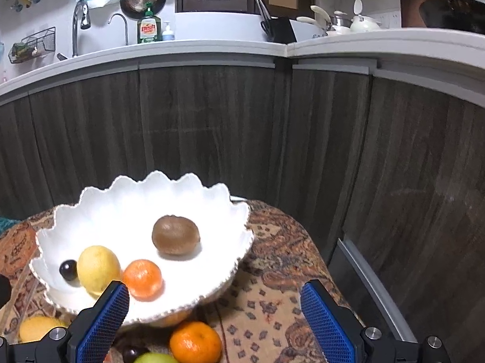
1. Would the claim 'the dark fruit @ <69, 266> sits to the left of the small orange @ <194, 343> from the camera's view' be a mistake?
No
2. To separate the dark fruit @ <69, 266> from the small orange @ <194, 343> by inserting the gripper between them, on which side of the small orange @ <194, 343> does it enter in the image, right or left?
Left
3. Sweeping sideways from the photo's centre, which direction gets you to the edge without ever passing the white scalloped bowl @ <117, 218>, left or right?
Right
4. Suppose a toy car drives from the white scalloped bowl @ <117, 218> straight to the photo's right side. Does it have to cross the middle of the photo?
Yes
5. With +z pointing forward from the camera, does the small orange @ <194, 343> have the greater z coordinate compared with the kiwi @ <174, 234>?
No
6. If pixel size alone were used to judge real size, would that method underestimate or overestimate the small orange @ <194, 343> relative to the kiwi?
Overestimate
